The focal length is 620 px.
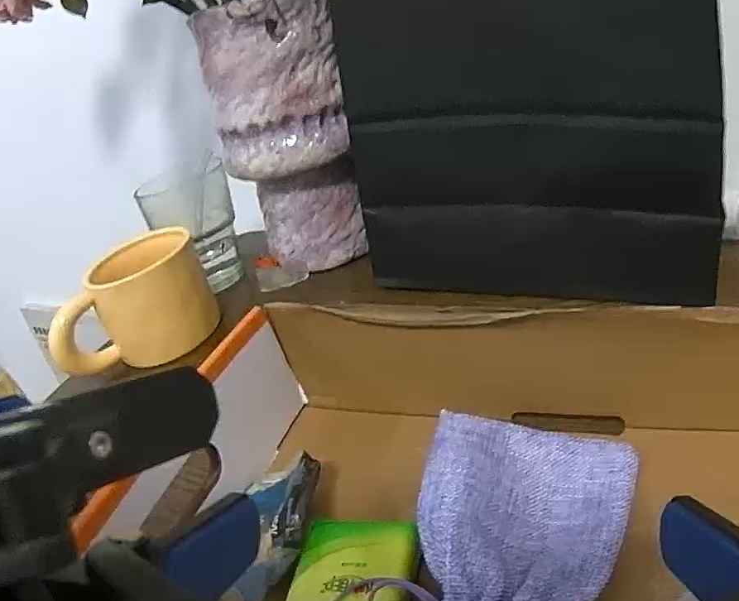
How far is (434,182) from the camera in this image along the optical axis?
0.42 meters

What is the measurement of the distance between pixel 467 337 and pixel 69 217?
2.683 feet

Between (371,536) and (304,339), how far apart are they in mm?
129

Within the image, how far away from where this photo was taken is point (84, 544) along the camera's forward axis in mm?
217

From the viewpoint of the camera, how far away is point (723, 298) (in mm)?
359

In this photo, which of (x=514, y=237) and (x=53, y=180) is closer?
(x=514, y=237)

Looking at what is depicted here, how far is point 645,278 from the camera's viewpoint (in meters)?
0.37

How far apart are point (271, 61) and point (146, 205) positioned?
0.17 meters

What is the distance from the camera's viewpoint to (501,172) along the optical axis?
0.39 metres

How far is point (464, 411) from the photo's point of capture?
322 mm

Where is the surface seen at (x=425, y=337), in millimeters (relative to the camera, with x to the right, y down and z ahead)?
(28, 19, 309)

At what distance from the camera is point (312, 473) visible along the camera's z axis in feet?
0.93

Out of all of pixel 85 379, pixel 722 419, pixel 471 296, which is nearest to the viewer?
pixel 722 419

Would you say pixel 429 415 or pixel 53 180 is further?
pixel 53 180

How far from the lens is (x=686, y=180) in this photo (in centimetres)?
33.2

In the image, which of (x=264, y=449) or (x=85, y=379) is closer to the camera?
(x=264, y=449)

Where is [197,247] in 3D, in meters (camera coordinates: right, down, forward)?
(-0.150, -0.047, 0.519)

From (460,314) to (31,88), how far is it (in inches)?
32.22

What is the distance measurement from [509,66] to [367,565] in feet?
0.96

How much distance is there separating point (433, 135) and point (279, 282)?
0.20 metres

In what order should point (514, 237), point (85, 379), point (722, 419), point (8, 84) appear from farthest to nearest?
point (8, 84), point (85, 379), point (514, 237), point (722, 419)

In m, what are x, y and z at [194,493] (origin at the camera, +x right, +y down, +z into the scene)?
(-0.086, 0.090, 0.276)

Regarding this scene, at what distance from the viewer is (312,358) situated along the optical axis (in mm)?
347
